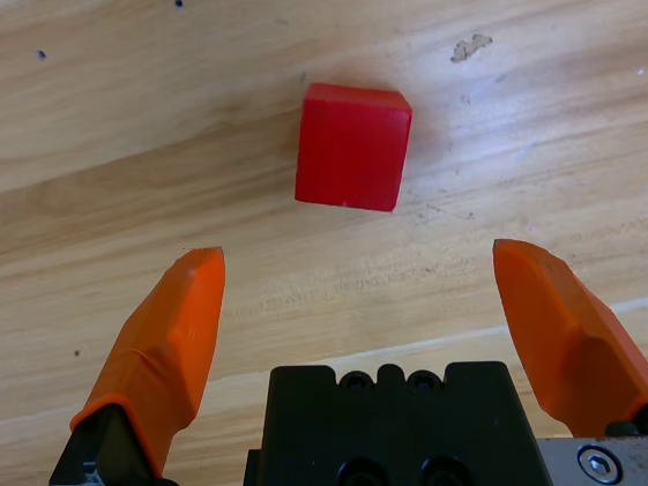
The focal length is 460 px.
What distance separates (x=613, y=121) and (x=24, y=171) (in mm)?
276

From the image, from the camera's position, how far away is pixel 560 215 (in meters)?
0.216

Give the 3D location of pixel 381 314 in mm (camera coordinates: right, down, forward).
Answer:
(31, 39, 248)

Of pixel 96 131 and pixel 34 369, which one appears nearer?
pixel 96 131

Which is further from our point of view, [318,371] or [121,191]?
[121,191]

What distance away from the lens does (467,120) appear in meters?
0.199

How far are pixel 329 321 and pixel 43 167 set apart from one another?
0.538 feet

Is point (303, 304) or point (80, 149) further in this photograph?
point (303, 304)

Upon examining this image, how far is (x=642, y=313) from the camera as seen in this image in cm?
23.8

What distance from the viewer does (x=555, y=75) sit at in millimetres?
188

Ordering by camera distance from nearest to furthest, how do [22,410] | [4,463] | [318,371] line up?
1. [318,371]
2. [22,410]
3. [4,463]

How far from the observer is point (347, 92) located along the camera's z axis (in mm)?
180

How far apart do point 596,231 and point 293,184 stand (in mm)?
149

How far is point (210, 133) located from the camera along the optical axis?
209 mm

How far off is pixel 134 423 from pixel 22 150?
189mm

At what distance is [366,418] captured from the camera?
7.2 cm

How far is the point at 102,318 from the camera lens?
0.853ft

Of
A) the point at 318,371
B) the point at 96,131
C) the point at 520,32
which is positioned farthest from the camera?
the point at 96,131

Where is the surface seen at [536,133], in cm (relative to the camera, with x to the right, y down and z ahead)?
(9.5, -4.9, 19.9)

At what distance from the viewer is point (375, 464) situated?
65mm

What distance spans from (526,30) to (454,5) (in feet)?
0.103

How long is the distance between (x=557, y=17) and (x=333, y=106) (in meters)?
0.102

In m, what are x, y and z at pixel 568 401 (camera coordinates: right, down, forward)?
(0.055, 0.035, 0.100)
